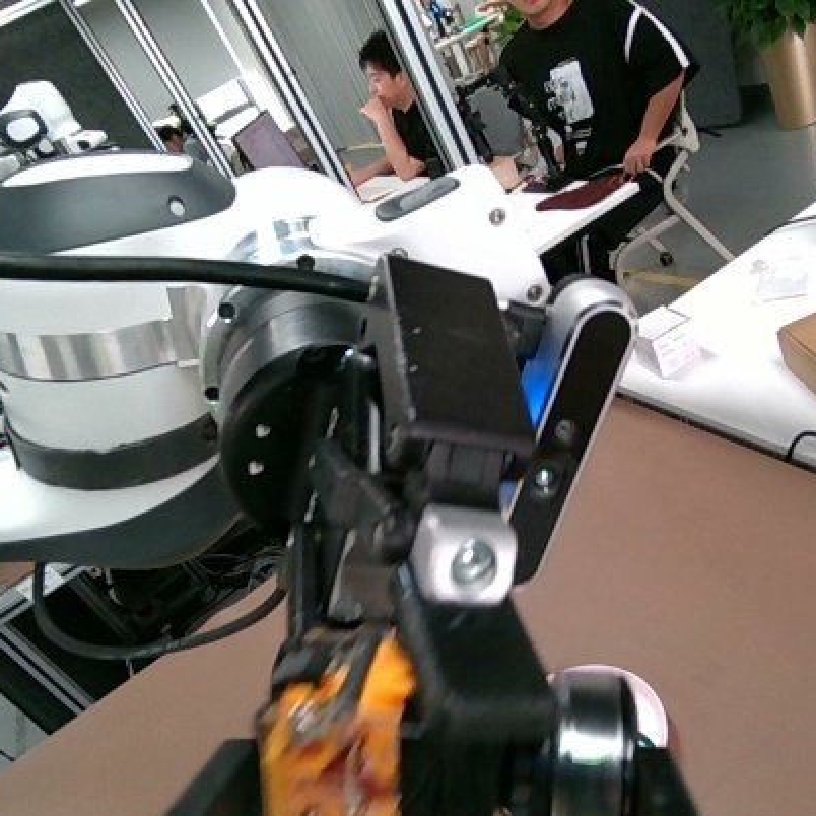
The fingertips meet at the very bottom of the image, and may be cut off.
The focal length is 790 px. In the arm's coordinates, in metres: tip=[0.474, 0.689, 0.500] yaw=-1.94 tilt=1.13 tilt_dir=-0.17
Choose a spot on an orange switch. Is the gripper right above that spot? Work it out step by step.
Orange switch: pixel (340, 750)
Where the gripper would land: (452, 776)
Error right in the image ~ -0.005 m
Error up in the image ~ -0.016 m (measured parallel to the ground, though from here the point appears above the landing spot)
Image right, in the arm's axes = (cos(yaw), sin(yaw)) = (cos(-1.94), sin(-1.94)) = (-0.361, -0.933)
Image up, in the arm's axes = (-sin(yaw), cos(yaw)) = (0.933, -0.361)
Move = error right * image right + error up * image up = -0.005 * (-0.361, -0.933) + (-0.016) * (0.933, -0.361) = (-0.013, 0.010) m
Target = tip + move = (0.474, 0.689) + (-0.013, 0.010) = (0.461, 0.699) m
Length of the move = sqrt((-0.013)**2 + 0.010**2) = 0.016 m
Lined up (within 0.02 m)? 0.016 < 0.02, so yes
